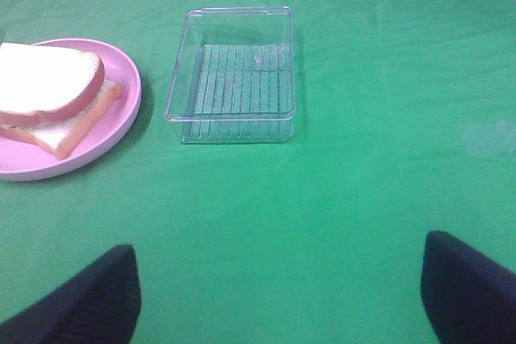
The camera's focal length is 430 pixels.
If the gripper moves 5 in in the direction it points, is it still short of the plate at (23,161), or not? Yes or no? yes
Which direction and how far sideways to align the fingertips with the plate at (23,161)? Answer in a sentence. For the fingers to line up with the plate at (23,161), the hand should shift 25.4 cm to the left.
